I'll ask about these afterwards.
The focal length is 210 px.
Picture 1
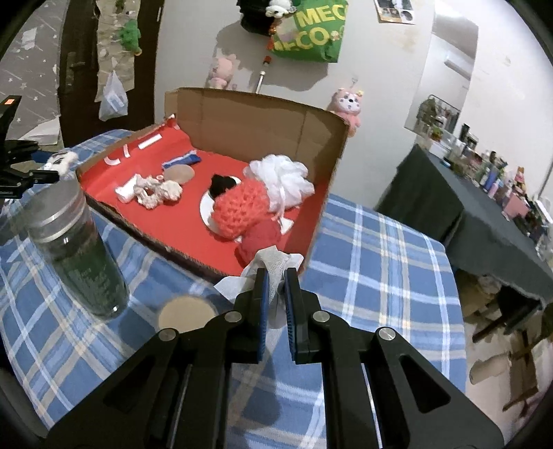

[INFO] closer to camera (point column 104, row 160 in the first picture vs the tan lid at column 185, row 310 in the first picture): the tan lid at column 185, row 310 in the first picture
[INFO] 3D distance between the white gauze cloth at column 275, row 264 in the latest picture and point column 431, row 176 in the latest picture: 86.7 centimeters
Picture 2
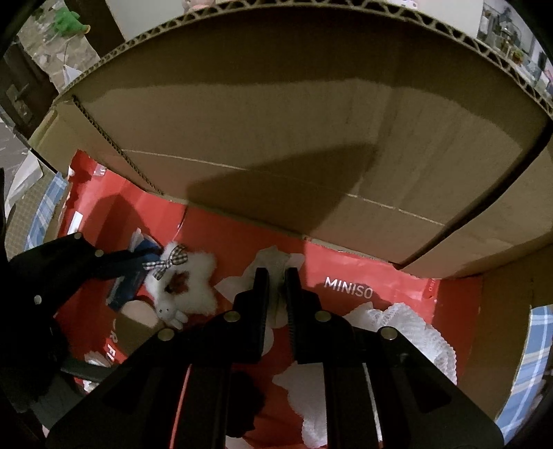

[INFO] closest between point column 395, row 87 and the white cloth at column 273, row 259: point column 395, row 87
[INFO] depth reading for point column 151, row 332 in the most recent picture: 12.5 centimeters
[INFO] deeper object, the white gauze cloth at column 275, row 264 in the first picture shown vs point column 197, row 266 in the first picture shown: point column 197, row 266 in the first picture shown
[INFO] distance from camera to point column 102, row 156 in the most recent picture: 14.0 centimeters
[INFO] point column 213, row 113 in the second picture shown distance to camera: 6.7 centimeters
